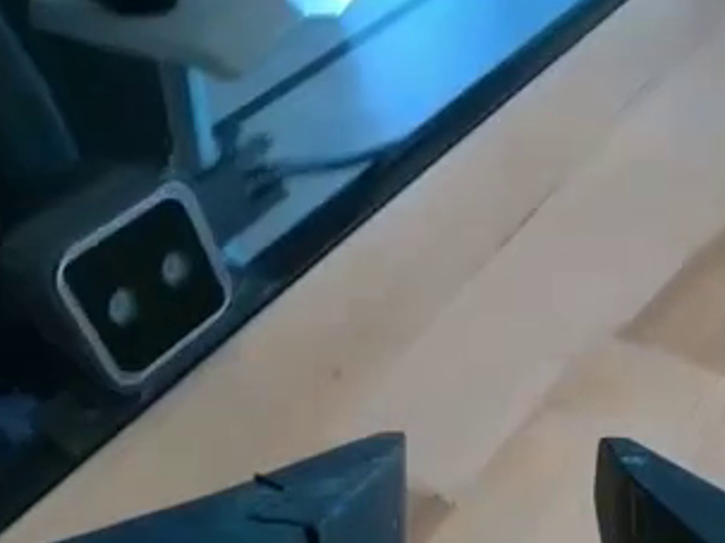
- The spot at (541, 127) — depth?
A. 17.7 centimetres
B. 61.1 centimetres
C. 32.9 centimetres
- C
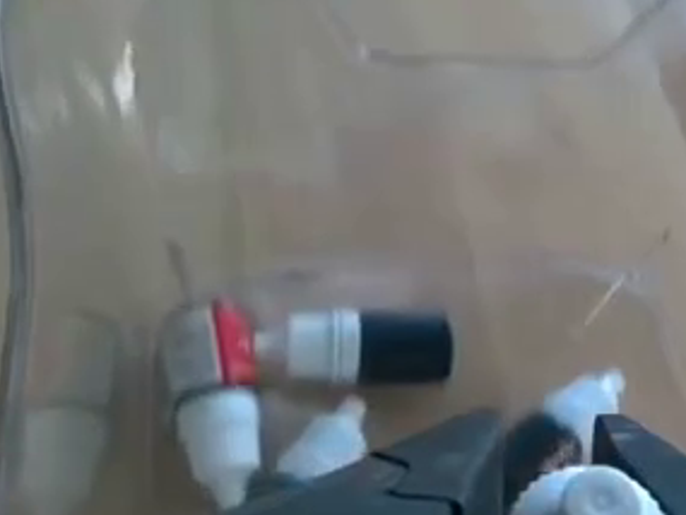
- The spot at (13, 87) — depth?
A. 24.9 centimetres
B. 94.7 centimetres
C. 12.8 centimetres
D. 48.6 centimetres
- A
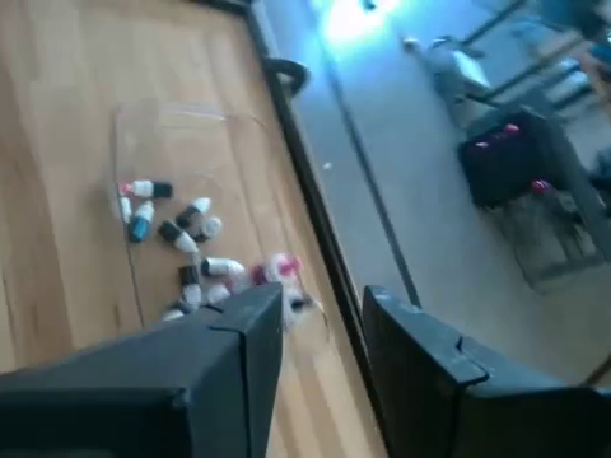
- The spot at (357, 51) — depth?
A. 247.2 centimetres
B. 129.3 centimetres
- A
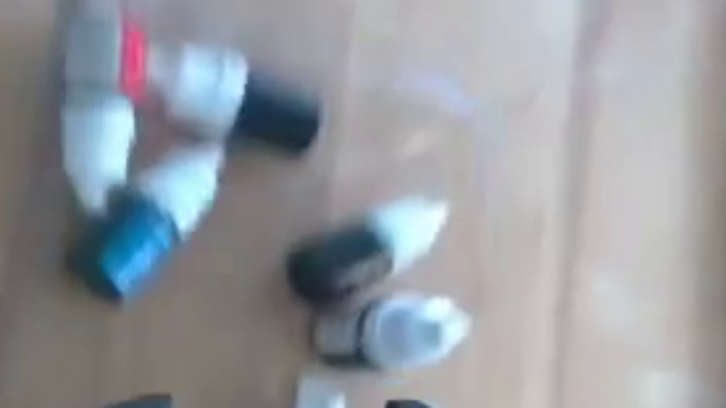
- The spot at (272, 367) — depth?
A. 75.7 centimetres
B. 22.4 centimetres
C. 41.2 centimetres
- B
